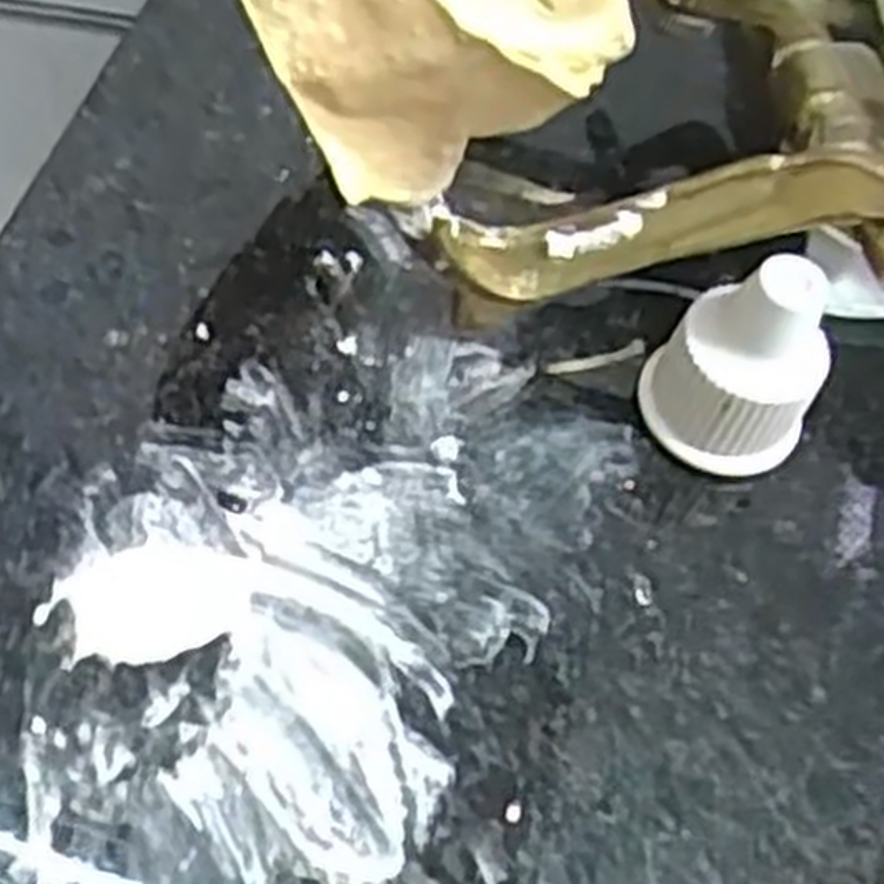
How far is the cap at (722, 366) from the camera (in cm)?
15.4
